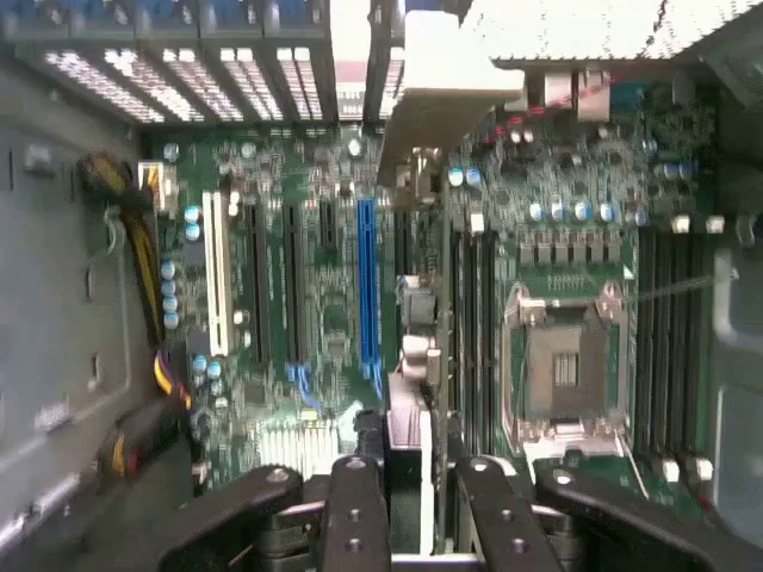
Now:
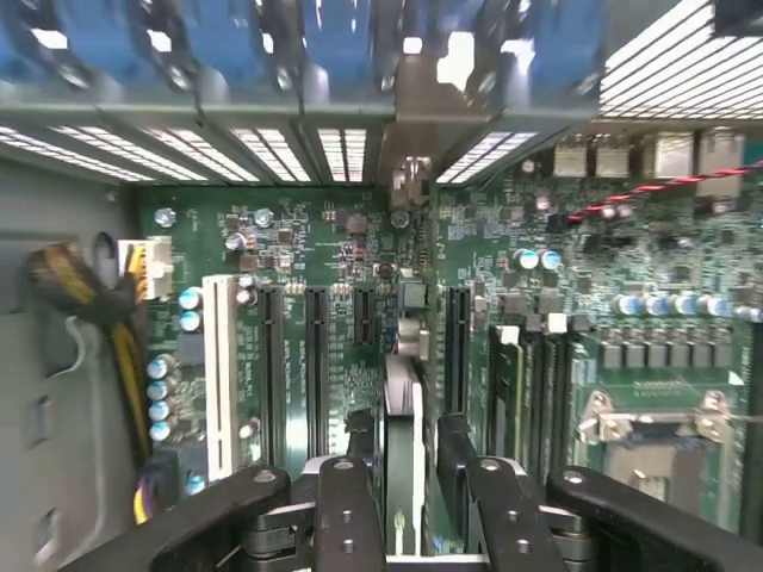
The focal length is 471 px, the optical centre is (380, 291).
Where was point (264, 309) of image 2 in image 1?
[250, 222]
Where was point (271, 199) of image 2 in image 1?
[253, 136]
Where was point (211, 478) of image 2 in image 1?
[213, 355]
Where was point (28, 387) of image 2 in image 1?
[78, 259]
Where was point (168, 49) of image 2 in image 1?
out of view
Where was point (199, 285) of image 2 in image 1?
[199, 204]
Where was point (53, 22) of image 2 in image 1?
out of view
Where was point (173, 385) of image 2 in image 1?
[180, 285]
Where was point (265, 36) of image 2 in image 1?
out of view
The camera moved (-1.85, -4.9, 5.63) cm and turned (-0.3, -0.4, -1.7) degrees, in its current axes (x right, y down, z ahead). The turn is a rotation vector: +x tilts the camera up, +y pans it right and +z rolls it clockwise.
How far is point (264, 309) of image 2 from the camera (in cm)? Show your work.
In image 1: (250, 222)
Lens distortion: small
Without the rotation = (250, 222) rotated by (0.3, 0.4, 1.7) degrees = (256, 216)
Shift in y = 216 - 309 = -93 px
Pixels from centre = 216 - 291 = -75 px
Depth = (focal length * move down - pixels from centre * move ahead) / shift = (471 * (-4.9) - (-75) * 5.63) / (-93) = (-2307.9 - (-422.25)) / (-93) = -1885.65 / (-93) = 20.3 cm
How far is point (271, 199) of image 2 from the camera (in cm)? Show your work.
In image 1: (253, 136)
Lens distortion: small
Without the rotation = (253, 136) rotated by (0.3, 0.4, 1.7) degrees = (261, 130)
Shift in y = 130 - 199 = -69 px
Pixels from centre = 130 - 291 = -161 px
Depth = (focal length * move down - pixels from centre * move ahead) / shift = (471 * (-4.9) - (-161) * 5.63) / (-69) = (-2307.9 - (-906.43)) / (-69) = -1401.47 / (-69) = 20.3 cm
